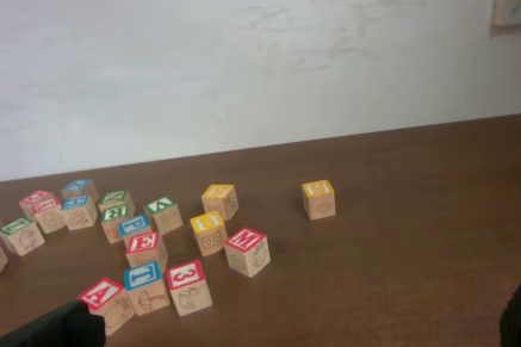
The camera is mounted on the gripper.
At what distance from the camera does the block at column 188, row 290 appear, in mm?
The camera is 324 millimetres from the block at column 188, row 290.
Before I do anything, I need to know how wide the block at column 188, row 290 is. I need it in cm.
Approximately 2.9 centimetres.
